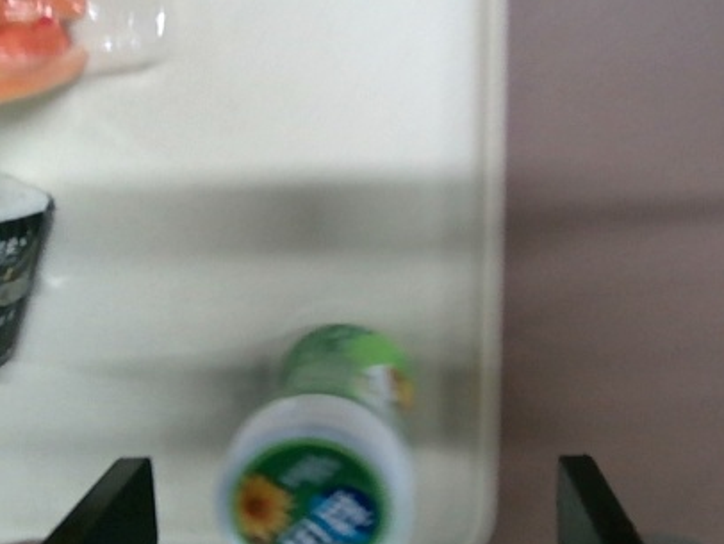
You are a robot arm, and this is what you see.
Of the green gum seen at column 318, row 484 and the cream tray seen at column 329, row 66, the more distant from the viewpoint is the cream tray.
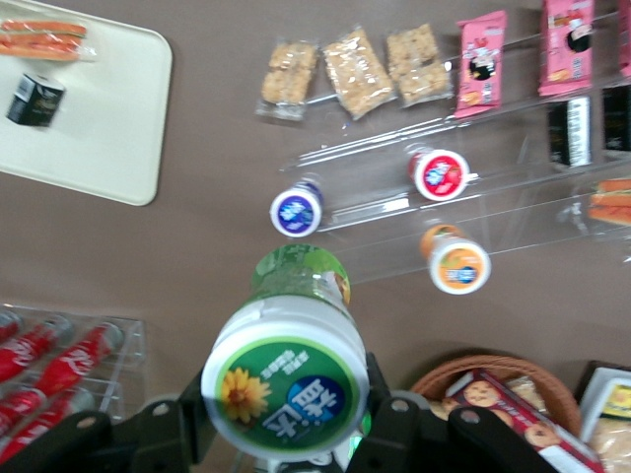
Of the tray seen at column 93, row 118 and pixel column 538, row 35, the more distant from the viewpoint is the tray seen at column 93, row 118.
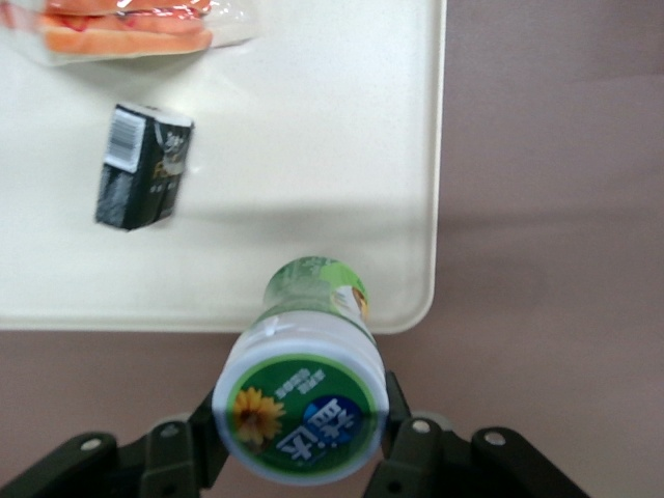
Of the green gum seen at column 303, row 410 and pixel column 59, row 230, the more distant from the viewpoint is pixel column 59, row 230.
